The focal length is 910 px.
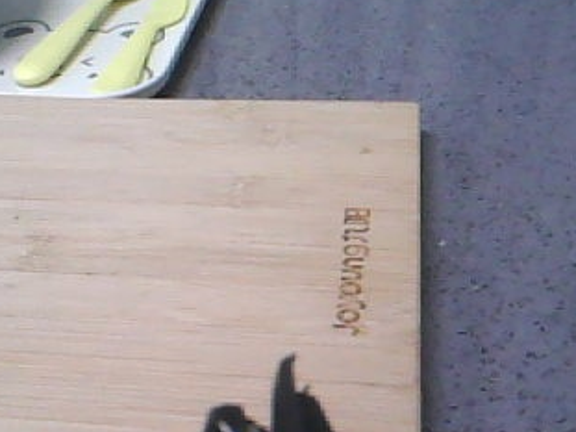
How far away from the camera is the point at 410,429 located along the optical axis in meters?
0.267

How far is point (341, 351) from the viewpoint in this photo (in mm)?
292

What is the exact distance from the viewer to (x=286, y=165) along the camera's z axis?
1.251 feet

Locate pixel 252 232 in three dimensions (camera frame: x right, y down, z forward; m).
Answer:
(-0.013, 0.006, 0.345)

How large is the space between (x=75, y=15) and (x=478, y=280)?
29.9 centimetres

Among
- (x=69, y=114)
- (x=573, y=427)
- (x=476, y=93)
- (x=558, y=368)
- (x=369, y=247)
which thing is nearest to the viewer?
(x=573, y=427)

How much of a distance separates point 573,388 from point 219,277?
0.406ft

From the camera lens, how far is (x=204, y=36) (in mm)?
527

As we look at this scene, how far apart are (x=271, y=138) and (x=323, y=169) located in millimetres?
34

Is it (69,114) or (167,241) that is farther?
(69,114)

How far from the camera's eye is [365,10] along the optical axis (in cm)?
54.7

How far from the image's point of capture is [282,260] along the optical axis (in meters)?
0.331

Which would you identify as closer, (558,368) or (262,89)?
(558,368)

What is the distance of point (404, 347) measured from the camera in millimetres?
293

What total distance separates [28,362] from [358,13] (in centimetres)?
32.5

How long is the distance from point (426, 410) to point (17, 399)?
0.129m

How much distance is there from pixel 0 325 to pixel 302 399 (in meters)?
0.220

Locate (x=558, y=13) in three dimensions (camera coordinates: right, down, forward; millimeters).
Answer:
(154, -115, 531)

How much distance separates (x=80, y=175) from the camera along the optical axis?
1.248ft

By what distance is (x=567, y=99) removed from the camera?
452 mm

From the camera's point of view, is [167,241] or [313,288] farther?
[167,241]

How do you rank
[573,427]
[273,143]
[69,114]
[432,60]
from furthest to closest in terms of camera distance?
[432,60] > [69,114] > [273,143] > [573,427]

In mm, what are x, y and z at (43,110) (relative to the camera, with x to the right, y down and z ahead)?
(-115, -50, 426)
